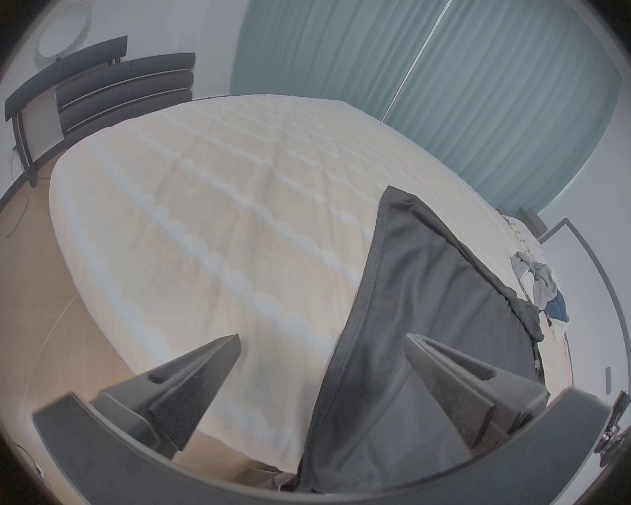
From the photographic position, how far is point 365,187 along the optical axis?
0.295 m

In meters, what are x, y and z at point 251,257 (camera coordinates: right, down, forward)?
(-0.056, 0.004, 0.152)

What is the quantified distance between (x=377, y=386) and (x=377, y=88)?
1.705m

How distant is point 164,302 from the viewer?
0.348 ft

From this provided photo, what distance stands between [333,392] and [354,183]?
0.289 meters

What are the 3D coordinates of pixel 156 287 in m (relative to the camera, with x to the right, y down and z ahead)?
(-0.121, 0.027, 0.109)

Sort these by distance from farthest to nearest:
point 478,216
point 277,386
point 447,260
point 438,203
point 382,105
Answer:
point 382,105 > point 478,216 > point 438,203 > point 447,260 > point 277,386

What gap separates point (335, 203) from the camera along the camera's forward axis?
23.8cm

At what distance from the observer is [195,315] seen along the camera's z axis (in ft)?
0.361

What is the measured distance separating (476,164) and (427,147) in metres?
0.446

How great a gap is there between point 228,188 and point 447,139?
1643mm

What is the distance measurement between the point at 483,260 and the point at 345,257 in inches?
15.49

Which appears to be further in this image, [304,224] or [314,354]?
[304,224]

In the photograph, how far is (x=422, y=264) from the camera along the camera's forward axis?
0.218 m

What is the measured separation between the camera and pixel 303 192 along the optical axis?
9.02 inches

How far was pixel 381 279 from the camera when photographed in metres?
0.184

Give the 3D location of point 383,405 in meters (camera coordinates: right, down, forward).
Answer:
(0.054, 0.122, 0.111)

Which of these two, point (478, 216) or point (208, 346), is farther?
point (478, 216)

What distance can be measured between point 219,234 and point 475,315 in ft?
1.142

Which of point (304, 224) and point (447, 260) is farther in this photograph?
point (447, 260)

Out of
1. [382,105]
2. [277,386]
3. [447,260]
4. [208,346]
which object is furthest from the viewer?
[382,105]

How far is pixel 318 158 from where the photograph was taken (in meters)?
0.300

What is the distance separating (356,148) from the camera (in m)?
0.406
